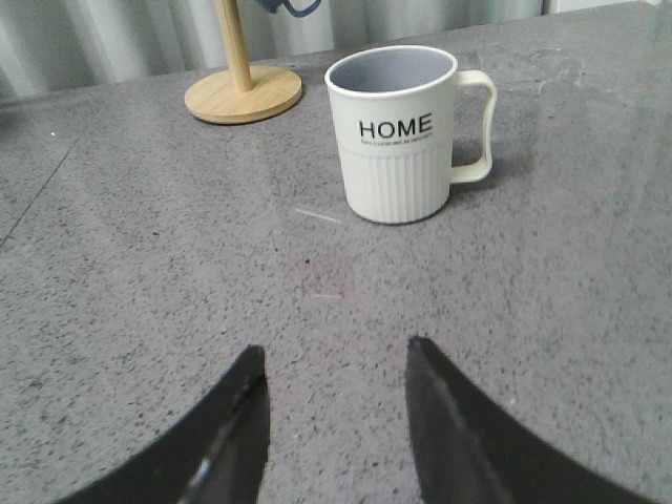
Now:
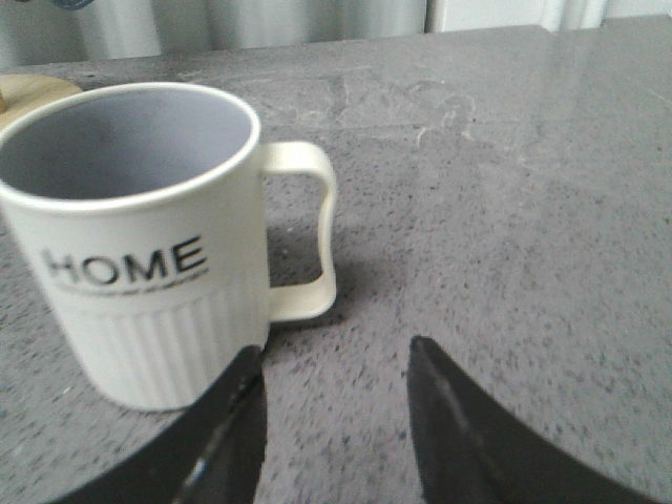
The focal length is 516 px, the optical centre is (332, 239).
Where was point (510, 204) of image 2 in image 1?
[610, 124]
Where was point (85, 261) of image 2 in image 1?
[380, 125]
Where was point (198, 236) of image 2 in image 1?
[430, 113]
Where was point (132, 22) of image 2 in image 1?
[316, 27]
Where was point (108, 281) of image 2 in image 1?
[388, 136]
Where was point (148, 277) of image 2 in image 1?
[406, 134]
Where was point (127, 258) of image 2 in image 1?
[399, 122]
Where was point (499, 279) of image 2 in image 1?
[599, 164]
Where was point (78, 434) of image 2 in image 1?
[354, 233]
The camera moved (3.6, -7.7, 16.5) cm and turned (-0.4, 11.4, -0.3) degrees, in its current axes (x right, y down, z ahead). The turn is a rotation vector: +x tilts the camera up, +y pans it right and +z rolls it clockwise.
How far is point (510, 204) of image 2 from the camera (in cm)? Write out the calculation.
Same point in image 1: (610, 124)
Lens distortion: small
Without the rotation = (610, 124) rotated by (0.4, -11.4, 0.3) degrees = (490, 131)
Parallax in y = 131 - 204 = -73 px
Pixels from centre = 131 - 239 = -108 px
Depth = (focal length * move down - pixels from centre * move ahead) / parallax = (516 * (-7.7) - (-108) * 16.5) / (-73) = (-3973.2 - (-1782)) / (-73) = -2191.2 / (-73) = 30.0 cm
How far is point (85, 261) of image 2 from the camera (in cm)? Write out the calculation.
Same point in image 1: (380, 125)
Lens distortion: small
Without the rotation = (380, 125) rotated by (0.4, -11.4, 0.3) degrees = (278, 121)
Parallax in x = 278 - 85 = 193 px
Pixels from centre = 278 - 332 = -54 px
Depth = (focal length * move right - pixels from centre * move ahead) / parallax = (516 * 3.6 - (-54) * 16.5) / 193 = (1857.6 - (-891)) / 193 = 2748.6 / 193 = 14.2 cm
